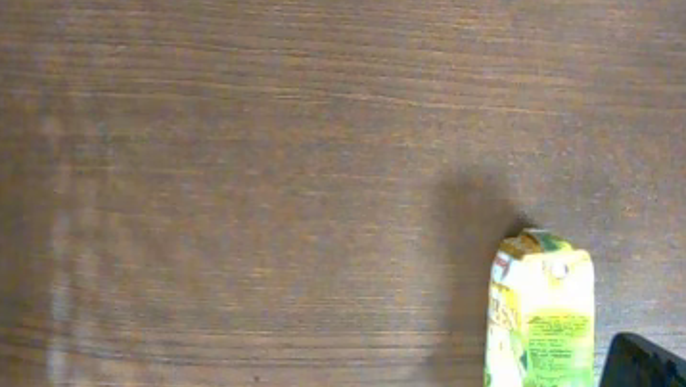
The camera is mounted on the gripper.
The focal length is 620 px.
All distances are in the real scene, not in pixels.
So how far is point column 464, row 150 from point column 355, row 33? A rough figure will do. 10 cm.
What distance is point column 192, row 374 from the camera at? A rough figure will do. 38 cm.
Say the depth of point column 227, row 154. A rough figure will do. 38 cm.
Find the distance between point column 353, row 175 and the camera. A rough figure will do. 38 cm.
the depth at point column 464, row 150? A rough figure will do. 39 cm.
